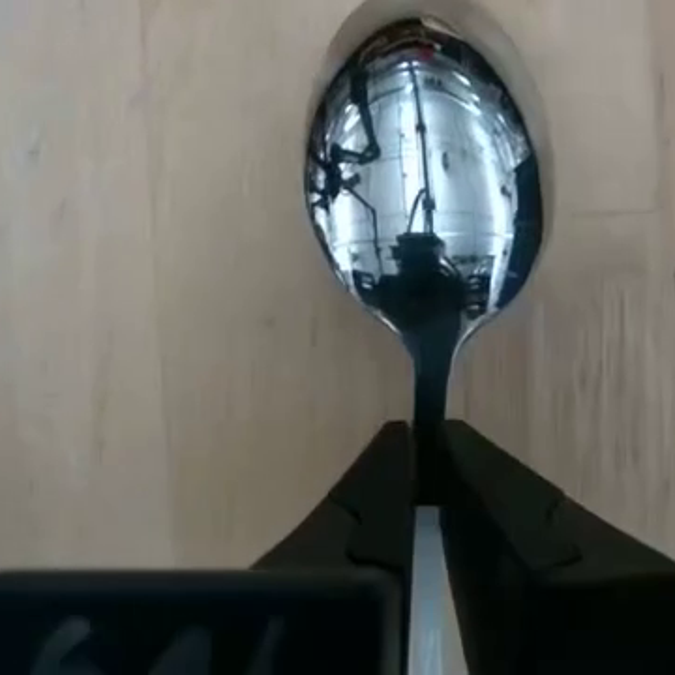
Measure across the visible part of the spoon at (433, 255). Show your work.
Physical size ≈ 3.8 cm
Edges: (347, 289), (541, 214)
Size in the image = √((541 − 347)² + (289 − 214)²) = 208 px
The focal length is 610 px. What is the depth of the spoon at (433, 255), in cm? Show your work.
Depth = focal length × physical size / size in the image = 610 × 3.8 / 208 = 11.1 cm
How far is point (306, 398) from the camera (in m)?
0.12
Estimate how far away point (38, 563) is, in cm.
11.6
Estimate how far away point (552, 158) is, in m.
0.11
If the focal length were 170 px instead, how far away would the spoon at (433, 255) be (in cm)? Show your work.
Depth = focal length × physical size / size in the image = 170 × 3.8 / 208 = 3.1 cm
